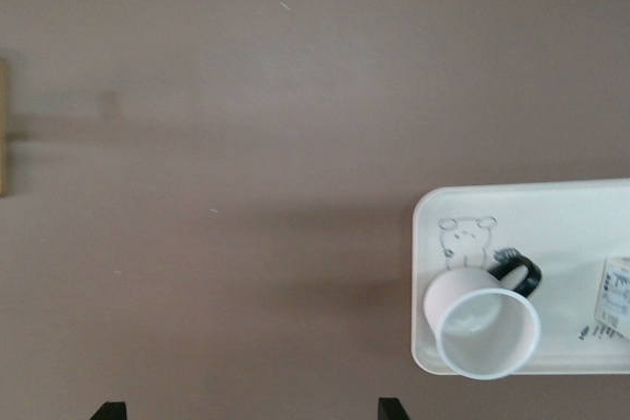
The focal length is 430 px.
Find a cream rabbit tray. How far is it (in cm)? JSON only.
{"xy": [567, 225], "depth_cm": 44.7}
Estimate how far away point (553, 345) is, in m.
0.483
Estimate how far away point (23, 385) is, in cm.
57.3
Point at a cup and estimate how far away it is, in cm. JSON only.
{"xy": [484, 324], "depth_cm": 48.0}
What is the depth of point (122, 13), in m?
0.441
